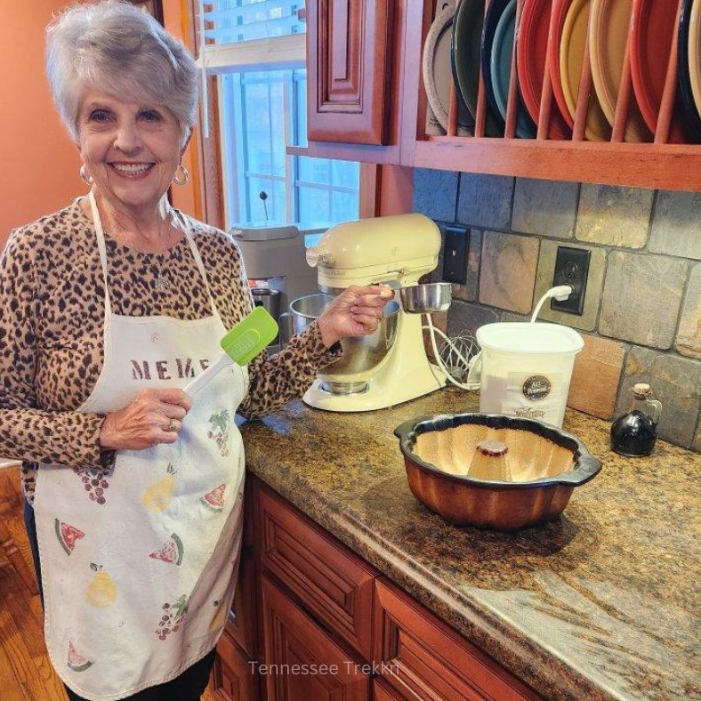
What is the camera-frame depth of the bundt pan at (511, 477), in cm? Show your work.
Edge pixels: (398, 446), (602, 467)
Physical size parallel to the image plane: about 29.6 cm
Apparent size = sqrt((602 - 398)^2 + (467 - 446)^2) = 205 px
Focal length: about 640 px
Distance from the camera = focal length * physical size / apparent size = 640 * 29.6 / 205 = 92.4 cm
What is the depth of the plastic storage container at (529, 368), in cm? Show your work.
Edge pixels: (477, 344), (584, 344)
Physical size parallel to the image plane: about 19.2 cm
Apparent size = 584 - 477 = 107 px
Distance from the camera = focal length * physical size / apparent size = 640 * 19.2 / 107 = 114.8 cm
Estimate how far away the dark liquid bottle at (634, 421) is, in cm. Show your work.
Edge pixels: (642, 382), (629, 457)
Physical size parallel to the image plane: about 13.3 cm
Apparent size = sqrt((642 - 629)^2 + (457 - 382)^2) = 76 px
Distance from the camera = focal length * physical size / apparent size = 640 * 13.3 / 76 = 112.0 cm
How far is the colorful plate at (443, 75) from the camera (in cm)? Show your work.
Edge pixels: (446, 2), (461, 135)
Physical size parallel to the image plane: about 23.3 cm
Apparent size = sqrt((461 - 446)^2 + (135 - 2)^2) = 134 px
Distance from the camera = focal length * physical size / apparent size = 640 * 23.3 / 134 = 111.3 cm
